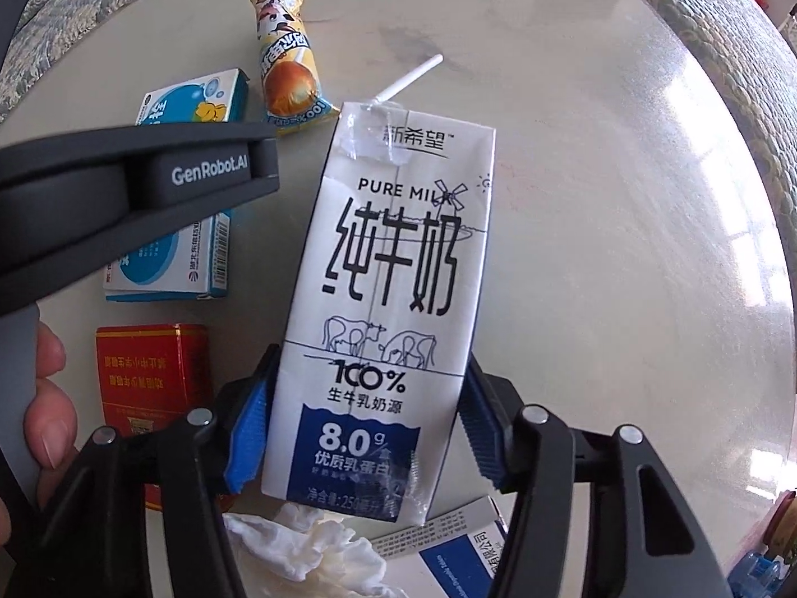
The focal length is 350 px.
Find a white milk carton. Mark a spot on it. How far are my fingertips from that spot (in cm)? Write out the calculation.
Where the fingertips would meet: pixel (372, 359), depth ≈ 12.9 cm
White milk carton: pixel (391, 285), depth ≈ 9.3 cm
Forward = object depth - fingertip depth = 9.3 - 12.9 = -3.6 cm
Right of the fingertips ≈ 0.5 cm
Down from the fingertips ≈ -3.1 cm
Straight-line distance = sqrt(forward^2 + right^2 + down^2) = sqrt((-3.6)^2 + 0.5^2 + (-3.1)^2) = 4.8 cm
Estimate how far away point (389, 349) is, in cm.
8.9
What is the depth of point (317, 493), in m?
0.081
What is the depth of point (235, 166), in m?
0.075
